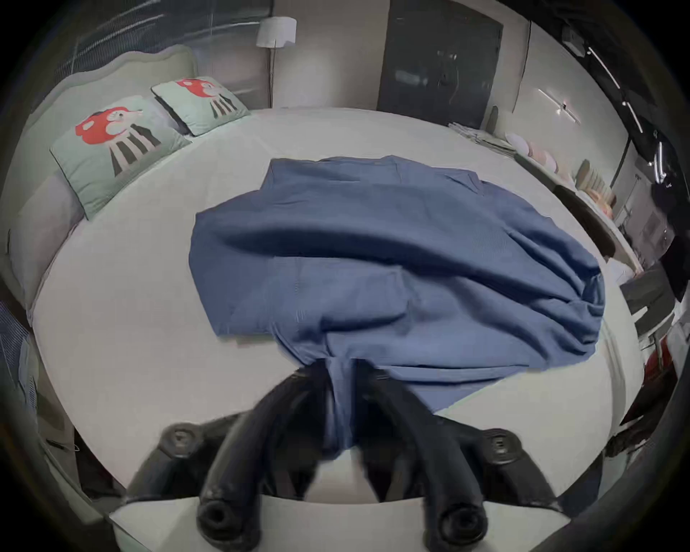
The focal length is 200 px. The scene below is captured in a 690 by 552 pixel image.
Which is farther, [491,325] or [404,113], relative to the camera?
[404,113]

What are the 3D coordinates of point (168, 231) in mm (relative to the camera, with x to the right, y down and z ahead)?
(-219, -55, 186)

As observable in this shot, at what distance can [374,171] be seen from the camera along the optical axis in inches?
10.79

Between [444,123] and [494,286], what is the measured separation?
9.829 ft

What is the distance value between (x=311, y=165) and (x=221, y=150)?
30.5 centimetres

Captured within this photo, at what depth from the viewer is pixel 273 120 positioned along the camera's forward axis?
23.70 inches

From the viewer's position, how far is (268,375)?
112mm

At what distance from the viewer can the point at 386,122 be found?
658 mm

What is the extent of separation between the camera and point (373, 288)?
13.9 cm

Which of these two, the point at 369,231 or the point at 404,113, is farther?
the point at 404,113

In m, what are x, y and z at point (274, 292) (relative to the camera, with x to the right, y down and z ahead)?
(-0.049, 0.012, 0.135)

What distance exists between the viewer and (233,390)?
0.337ft

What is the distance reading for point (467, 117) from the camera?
6.095ft

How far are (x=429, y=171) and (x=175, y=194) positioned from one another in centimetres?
43.1

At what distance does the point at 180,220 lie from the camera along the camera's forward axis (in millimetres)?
198

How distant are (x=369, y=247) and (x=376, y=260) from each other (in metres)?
0.012

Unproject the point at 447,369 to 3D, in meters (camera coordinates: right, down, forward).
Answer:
(0.066, 0.061, 0.113)

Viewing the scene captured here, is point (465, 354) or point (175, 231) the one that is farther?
point (175, 231)

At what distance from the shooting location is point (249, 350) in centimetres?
11.9

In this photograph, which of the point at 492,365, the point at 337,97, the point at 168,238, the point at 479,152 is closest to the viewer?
the point at 492,365

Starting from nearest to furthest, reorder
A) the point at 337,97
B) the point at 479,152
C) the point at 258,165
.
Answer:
the point at 258,165, the point at 479,152, the point at 337,97

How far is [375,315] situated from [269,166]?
286mm

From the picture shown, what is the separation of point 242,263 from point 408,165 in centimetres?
30.2
